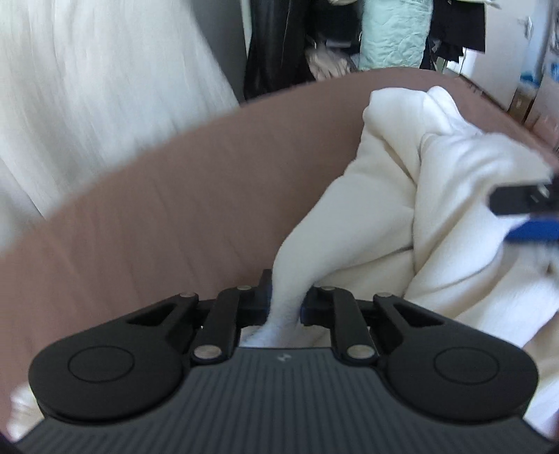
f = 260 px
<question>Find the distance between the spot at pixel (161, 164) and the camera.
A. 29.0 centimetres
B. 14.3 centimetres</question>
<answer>A</answer>
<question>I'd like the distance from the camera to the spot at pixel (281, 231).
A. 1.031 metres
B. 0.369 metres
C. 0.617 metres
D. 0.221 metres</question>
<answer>D</answer>
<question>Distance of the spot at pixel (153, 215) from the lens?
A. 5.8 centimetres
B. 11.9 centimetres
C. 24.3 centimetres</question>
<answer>C</answer>
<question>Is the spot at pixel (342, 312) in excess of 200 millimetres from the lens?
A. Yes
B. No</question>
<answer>B</answer>
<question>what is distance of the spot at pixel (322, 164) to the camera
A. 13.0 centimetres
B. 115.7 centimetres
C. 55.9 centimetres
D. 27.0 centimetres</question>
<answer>D</answer>
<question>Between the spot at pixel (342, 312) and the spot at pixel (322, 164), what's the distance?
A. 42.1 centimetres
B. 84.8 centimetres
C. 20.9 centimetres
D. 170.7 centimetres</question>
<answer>C</answer>
